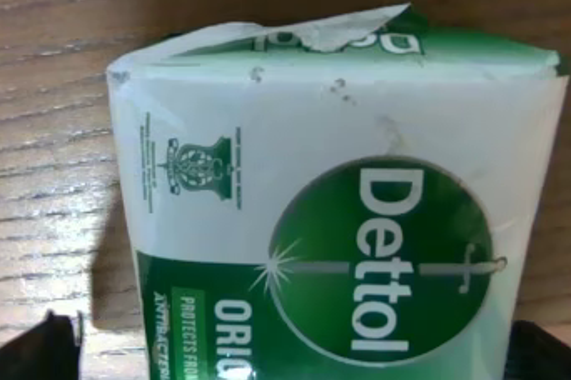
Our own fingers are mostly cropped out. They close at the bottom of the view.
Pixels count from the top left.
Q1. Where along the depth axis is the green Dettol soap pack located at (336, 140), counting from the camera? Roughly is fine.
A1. From where the picture was taken, the green Dettol soap pack located at (336, 140) is about 6 cm away.

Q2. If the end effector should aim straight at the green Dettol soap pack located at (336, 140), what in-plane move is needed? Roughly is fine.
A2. Before approaching the green Dettol soap pack located at (336, 140), the arm must first move 1 cm to the right and 5 cm up.

